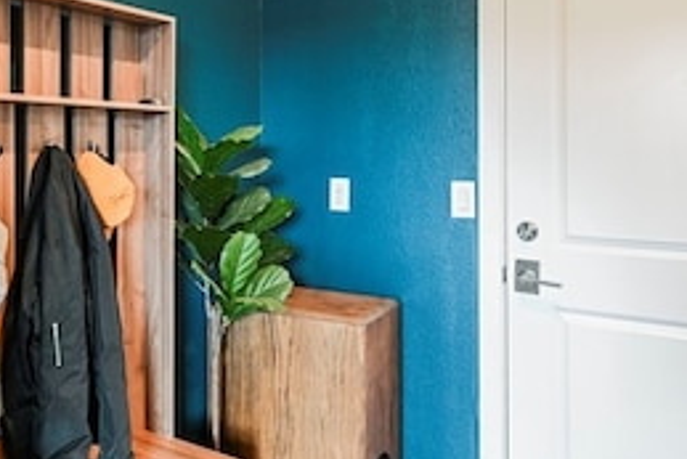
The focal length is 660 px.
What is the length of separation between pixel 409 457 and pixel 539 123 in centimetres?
124

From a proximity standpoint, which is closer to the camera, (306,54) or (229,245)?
(229,245)

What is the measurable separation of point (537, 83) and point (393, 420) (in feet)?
4.00

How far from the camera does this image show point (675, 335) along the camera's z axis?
217 cm

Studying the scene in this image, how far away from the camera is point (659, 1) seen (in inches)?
81.6

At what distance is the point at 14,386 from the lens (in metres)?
1.53

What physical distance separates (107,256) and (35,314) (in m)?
0.23

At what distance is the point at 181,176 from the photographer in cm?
202

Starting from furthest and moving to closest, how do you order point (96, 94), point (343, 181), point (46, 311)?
point (343, 181) > point (96, 94) > point (46, 311)

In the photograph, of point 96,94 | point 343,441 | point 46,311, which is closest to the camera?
point 46,311

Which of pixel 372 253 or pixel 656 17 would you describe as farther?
pixel 372 253

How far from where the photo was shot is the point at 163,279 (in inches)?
75.4

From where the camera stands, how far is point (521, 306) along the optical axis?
2336 millimetres

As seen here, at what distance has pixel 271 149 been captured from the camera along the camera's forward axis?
8.77ft

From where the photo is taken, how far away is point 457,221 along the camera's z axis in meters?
2.39

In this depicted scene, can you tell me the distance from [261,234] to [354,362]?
0.49m

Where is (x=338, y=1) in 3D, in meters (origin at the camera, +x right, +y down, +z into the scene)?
(-0.04, -0.88, 2.48)

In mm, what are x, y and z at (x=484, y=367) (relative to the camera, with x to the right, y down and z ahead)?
(416, 429, 2397)

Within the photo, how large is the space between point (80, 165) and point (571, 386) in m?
1.63

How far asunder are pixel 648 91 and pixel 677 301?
0.60 metres

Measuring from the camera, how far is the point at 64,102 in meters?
1.56

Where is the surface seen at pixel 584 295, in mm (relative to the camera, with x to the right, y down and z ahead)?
(682, 175, 2243)

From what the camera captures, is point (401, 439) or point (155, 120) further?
point (401, 439)
